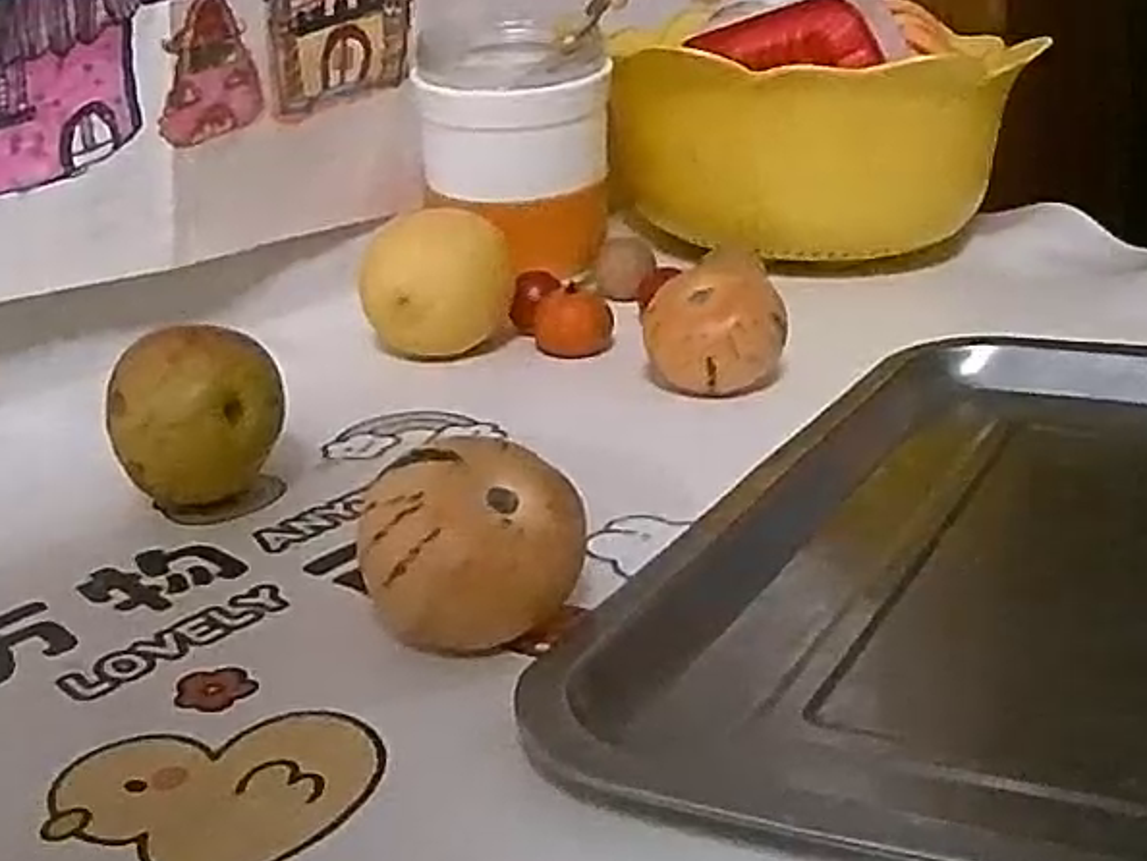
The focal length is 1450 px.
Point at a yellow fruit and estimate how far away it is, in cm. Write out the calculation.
Position in the image: (433, 282)
Endpoints: (356, 282), (514, 282)
Apparent size = 514 - 356 = 158 px
True size ≈ 5.8 cm
Distance = focal length × true size / apparent size = 1450 × 5.8 / 158 = 53.2 cm
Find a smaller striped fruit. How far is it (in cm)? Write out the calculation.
Position in the image: (713, 321)
Endpoints: (715, 249), (715, 398)
Apparent size = 398 - 249 = 149 px
True size ≈ 5.3 cm
Distance = focal length × true size / apparent size = 1450 × 5.3 / 149 = 51.6 cm
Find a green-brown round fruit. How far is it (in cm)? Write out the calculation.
Position in the image: (197, 414)
Endpoints: (195, 325), (195, 516)
Apparent size = 516 - 325 = 191 px
True size ≈ 5.3 cm
Distance = focal length × true size / apparent size = 1450 × 5.3 / 191 = 40.2 cm
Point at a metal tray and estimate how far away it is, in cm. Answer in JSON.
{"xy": [1047, 645], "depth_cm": 33.3}
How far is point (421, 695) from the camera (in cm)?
31.4
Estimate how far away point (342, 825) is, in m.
0.269
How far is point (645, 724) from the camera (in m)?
0.303
